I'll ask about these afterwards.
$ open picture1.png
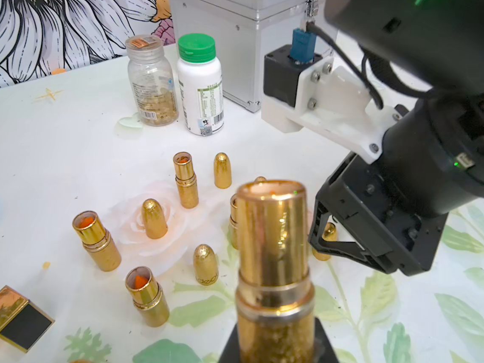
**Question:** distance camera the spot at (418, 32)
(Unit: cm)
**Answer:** The depth is 7.8 cm.

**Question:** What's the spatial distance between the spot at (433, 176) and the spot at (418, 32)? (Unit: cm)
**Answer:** ~7.6 cm

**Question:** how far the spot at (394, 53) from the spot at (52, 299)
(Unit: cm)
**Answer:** Roughly 29.1 cm in a straight line.

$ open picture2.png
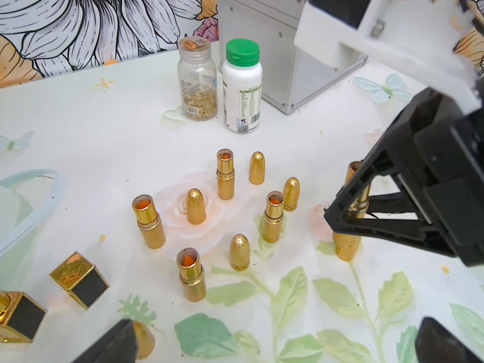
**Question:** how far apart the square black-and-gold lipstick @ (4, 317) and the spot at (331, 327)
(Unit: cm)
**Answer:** About 24.4 cm, straight-line.

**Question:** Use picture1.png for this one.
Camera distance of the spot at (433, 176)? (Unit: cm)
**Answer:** Close to 12.8 cm.

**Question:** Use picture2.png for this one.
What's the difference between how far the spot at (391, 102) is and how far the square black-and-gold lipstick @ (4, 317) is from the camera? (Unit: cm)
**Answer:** by 24.6 cm

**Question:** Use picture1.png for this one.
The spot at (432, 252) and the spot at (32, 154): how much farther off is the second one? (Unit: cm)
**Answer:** That's about 22.3 cm.

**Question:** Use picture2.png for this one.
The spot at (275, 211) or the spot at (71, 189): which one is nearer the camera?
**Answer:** The closer one is the spot at (275, 211).

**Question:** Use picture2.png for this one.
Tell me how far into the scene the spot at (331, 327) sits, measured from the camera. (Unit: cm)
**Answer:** Roughly 24.7 cm.

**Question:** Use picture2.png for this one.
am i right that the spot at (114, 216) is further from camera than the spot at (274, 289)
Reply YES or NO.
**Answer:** YES

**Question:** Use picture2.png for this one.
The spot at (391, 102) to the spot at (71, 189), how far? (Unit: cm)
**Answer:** approx 48.6 cm

